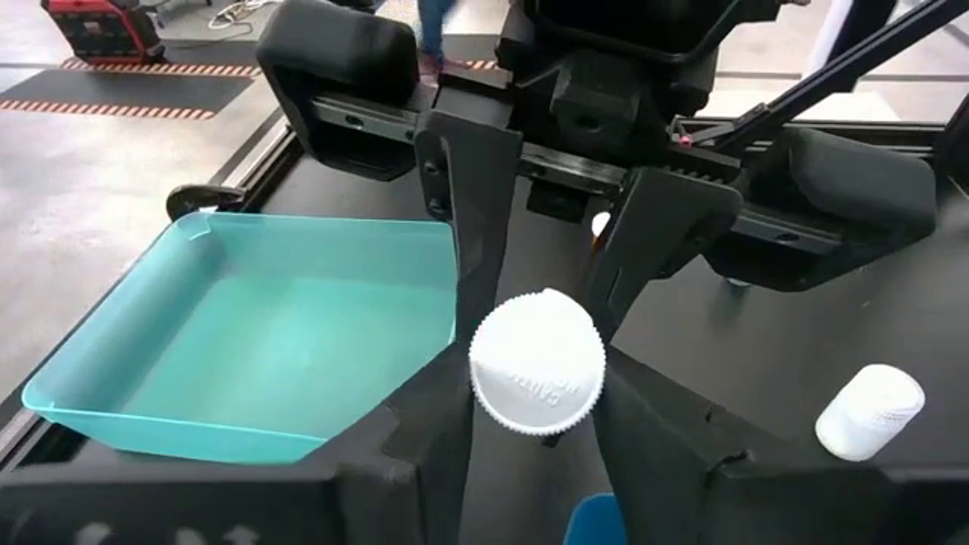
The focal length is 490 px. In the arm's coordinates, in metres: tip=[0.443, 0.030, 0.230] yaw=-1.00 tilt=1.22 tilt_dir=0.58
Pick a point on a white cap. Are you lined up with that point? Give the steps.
White cap: at (539, 364)
Where the gripper would land if lowered vertically: (534, 362)
Gap right in the picture ≈ 0.000 m
Gap up in the picture ≈ -0.012 m
Picture right, in the arm's axes = (cos(yaw), sin(yaw)) = (cos(-1.00), sin(-1.00)) = (0.540, -0.841)
Picture up, in the arm's axes = (-sin(yaw), cos(yaw)) = (0.841, 0.540)
Move = gap right × picture right + gap up × picture up = 0.000 × (0.540, -0.841) + (-0.012) × (0.841, 0.540) = (-0.010, -0.006) m
Target = tip + move = (0.443, 0.030) + (-0.010, -0.006) = (0.433, 0.024) m
Distance to move = √((-0.010)² + (-0.006)²) = 0.012 m
Lined up (within 0.02 m)? 0.012 < 0.02, so yes
